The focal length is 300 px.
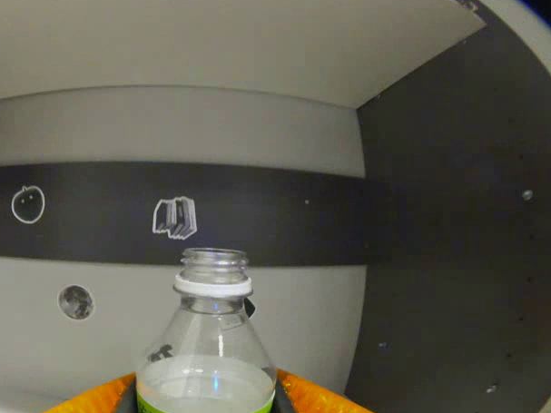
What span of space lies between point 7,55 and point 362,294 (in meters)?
0.498

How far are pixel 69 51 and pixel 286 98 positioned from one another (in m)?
0.247

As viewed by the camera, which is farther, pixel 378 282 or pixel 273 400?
pixel 378 282

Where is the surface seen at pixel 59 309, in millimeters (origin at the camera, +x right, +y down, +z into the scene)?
(-212, 116, 214)

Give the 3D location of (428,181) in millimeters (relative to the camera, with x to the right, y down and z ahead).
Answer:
(149, -30, 254)

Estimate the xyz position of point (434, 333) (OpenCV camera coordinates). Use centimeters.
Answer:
(15.4, 11.9, 21.3)

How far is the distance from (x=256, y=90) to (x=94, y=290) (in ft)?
1.021

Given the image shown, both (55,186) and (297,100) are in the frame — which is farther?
(297,100)

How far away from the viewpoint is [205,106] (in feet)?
0.969

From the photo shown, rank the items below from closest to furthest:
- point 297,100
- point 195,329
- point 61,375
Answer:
1. point 195,329
2. point 61,375
3. point 297,100

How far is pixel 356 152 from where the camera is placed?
0.353 metres

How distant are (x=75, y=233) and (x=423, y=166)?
0.349 metres

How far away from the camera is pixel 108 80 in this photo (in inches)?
10.24

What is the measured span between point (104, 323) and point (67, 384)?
10.9 cm

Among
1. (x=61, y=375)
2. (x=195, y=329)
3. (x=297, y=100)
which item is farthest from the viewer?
(x=297, y=100)

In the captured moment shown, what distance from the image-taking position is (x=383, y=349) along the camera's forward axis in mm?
271

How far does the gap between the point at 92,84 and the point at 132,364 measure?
362 millimetres

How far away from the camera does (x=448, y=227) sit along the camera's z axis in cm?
22.4

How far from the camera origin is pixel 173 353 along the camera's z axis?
0.314 feet

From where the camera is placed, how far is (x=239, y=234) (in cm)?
28.6

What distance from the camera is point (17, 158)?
0.217 meters

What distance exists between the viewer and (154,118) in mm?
275

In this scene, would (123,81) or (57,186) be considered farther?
(123,81)
